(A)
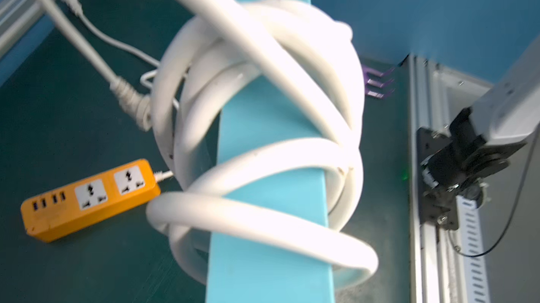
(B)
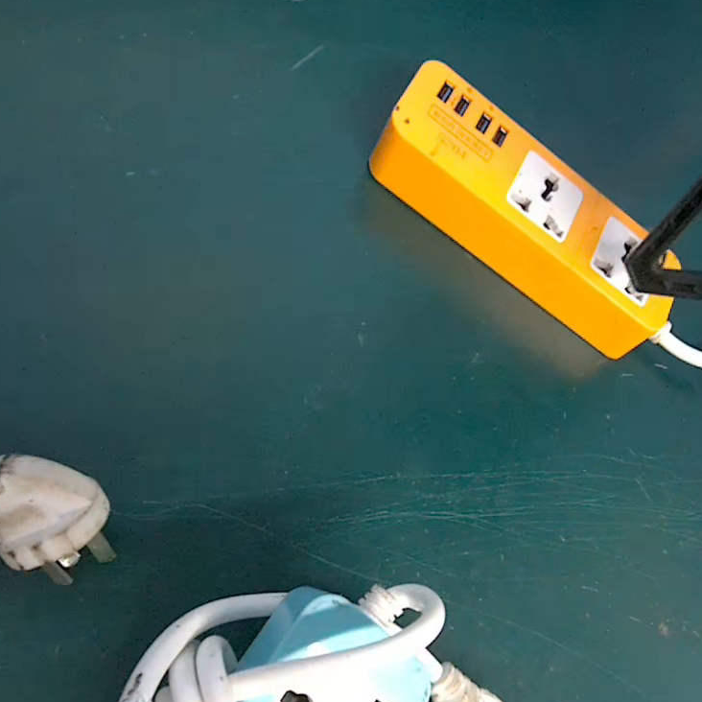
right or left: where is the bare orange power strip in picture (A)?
Left
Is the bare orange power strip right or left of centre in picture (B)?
Right
